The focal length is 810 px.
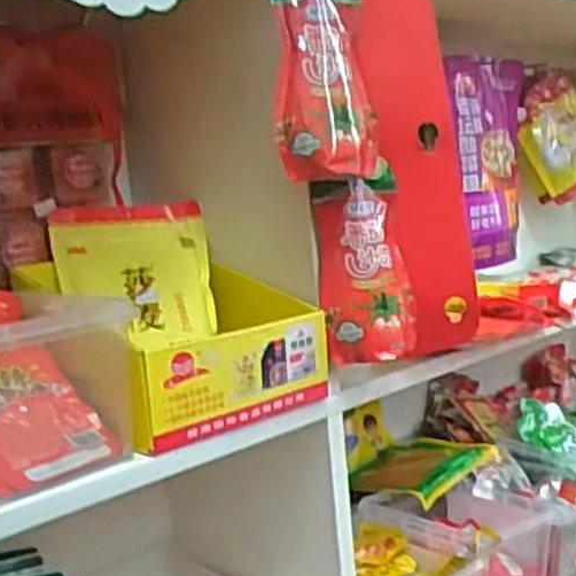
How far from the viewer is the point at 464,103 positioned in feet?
3.56

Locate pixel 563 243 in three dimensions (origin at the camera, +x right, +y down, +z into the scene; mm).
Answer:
(536, -86, 1540)

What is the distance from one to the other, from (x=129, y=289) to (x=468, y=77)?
0.59 meters

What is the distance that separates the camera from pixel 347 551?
0.76 metres

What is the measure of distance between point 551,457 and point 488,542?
1.156ft

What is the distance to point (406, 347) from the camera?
0.72m

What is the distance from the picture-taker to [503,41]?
1521 mm

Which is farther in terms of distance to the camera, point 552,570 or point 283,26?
point 552,570

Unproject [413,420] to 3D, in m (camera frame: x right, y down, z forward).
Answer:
(0.200, 0.211, 1.268)

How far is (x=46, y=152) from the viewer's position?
786mm

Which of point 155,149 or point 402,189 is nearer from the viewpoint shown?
point 402,189

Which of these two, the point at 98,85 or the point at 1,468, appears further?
the point at 98,85

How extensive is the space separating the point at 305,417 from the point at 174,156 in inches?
12.77

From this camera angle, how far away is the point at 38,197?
79.4 cm

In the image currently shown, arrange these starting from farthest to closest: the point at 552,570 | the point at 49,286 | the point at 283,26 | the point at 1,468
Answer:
1. the point at 552,570
2. the point at 49,286
3. the point at 283,26
4. the point at 1,468

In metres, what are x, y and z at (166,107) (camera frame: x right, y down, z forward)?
(-0.125, -0.187, 0.851)

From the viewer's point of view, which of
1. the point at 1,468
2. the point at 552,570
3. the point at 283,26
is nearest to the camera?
the point at 1,468

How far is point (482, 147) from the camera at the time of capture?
3.685 feet

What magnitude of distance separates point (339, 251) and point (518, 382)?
2.954 ft

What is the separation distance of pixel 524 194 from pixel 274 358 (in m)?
0.98

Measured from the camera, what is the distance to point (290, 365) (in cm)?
68.9

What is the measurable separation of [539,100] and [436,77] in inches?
29.77

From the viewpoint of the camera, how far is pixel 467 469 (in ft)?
3.52
